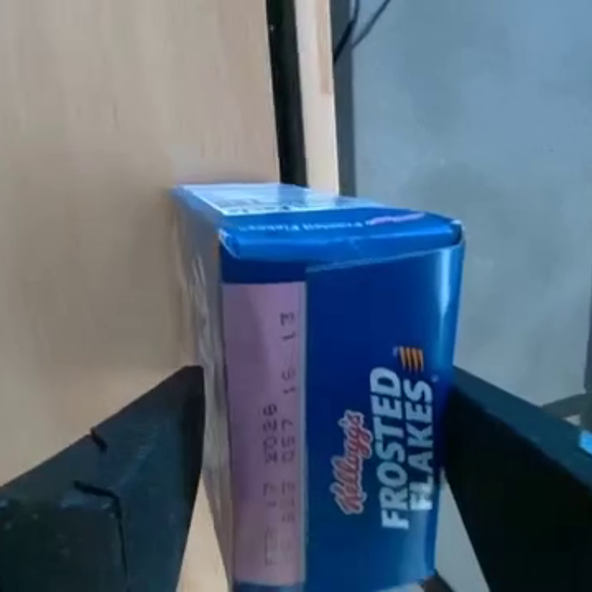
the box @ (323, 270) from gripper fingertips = 35 mm
